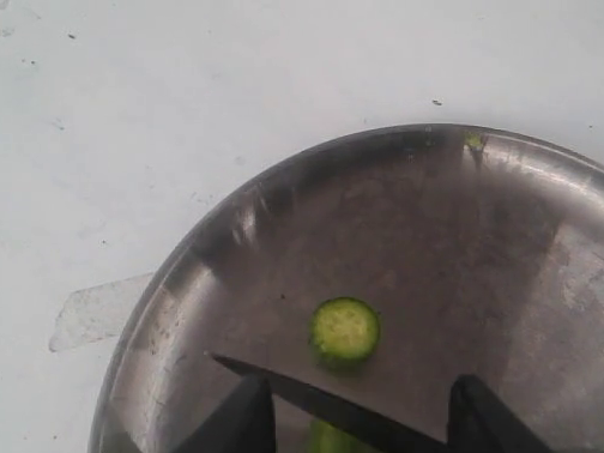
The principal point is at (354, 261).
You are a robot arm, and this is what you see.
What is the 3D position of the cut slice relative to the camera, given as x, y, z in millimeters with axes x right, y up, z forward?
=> (-3, -24, 204)
